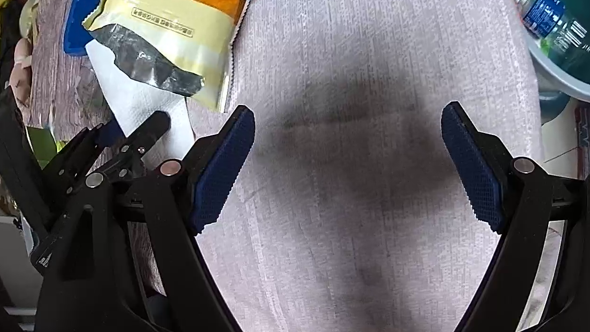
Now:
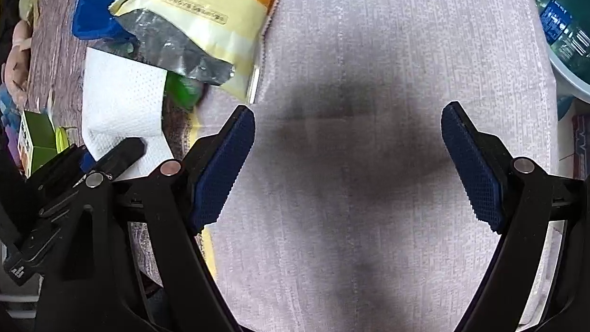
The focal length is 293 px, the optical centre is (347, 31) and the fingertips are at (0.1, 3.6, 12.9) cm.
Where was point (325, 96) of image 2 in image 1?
[290, 104]
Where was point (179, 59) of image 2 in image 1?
[151, 71]
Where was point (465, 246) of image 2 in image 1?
[462, 247]
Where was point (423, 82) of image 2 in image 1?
[388, 88]
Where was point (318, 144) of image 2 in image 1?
[288, 152]
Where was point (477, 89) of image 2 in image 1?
[445, 94]
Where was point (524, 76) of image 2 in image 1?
[498, 78]
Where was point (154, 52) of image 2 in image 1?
[128, 65]
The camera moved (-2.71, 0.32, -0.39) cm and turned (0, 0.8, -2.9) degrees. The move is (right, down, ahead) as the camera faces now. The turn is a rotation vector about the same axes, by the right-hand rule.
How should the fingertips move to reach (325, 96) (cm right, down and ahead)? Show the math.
Match in image 1: (290, 104)
Lens distortion: small
With the camera's turn undone = (290, 104) rotated by (0, -0.8, 2.9) degrees = (282, 101)
Parallax in x = 282 - 325 = -43 px
Pixels from centre = 282 - 347 = -65 px
Depth = (focal length · move right - pixels from centre · move ahead) / parallax = (293 · (-2.71) - (-65) · (-0.39)) / (-43) = (-794.03 - 25.35) / (-43) = -819.38 / (-43) = 19.1 cm
Right of the camera = (x - centre x) · depth / focal length = (325 - 347) · 19.1 / 293 = -1.4 cm
Down from the camera = (y - centre y) · depth / focal length = (96 - 31) · 19.1 / 293 = 4.2 cm
Offset = (right, down, depth) - fingertips = (-1.4, 4.2, 19.1) - (0.1, 3.6, 12.9) = (-1.5, 0.6, 6.2) cm
Is that point where the fingertips would close? no
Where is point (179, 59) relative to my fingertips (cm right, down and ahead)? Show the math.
Match in image 1: (151, 71)
Lens distortion: too large to triangulate
Estimated depth ≈ 16.4 cm
Right of the camera ≈ -10.7 cm
Down from the camera ≈ 1.8 cm
Offset = (right, down, depth) - fingertips = (-10.7, 1.8, 16.4) - (0.1, 3.6, 12.9) = (-10.8, -1.8, 3.5) cm
Is that point where the fingertips would close? no
